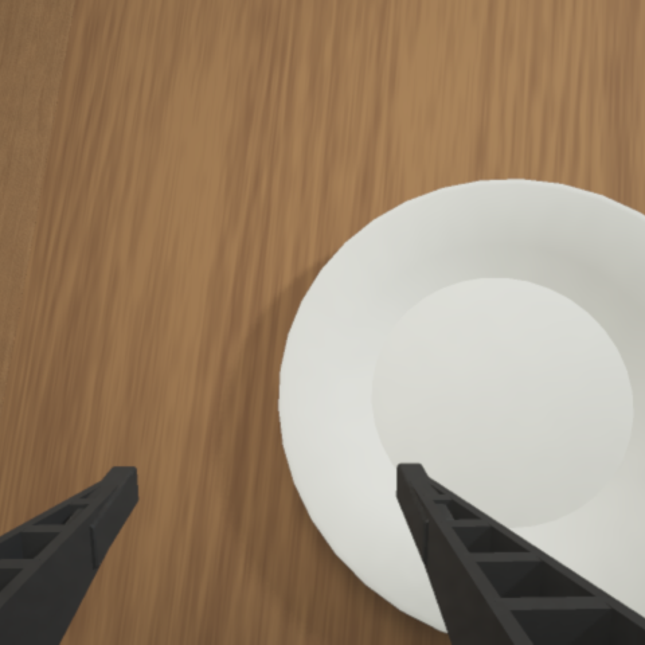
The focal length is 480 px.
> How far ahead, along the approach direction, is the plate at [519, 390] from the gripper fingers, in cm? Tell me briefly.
About 8.9 cm.
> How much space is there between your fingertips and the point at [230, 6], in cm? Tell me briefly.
My estimate: 31.9 cm.
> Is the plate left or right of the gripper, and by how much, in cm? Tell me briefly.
Just about 12.9 cm to the right.
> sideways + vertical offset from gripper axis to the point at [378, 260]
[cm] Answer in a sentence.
Adjust 5.6 cm to the right and 7.4 cm up.
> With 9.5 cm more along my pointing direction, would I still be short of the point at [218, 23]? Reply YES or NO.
YES
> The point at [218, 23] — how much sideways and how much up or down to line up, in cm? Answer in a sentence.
The move is 4.2 cm to the left and 23.3 cm up.
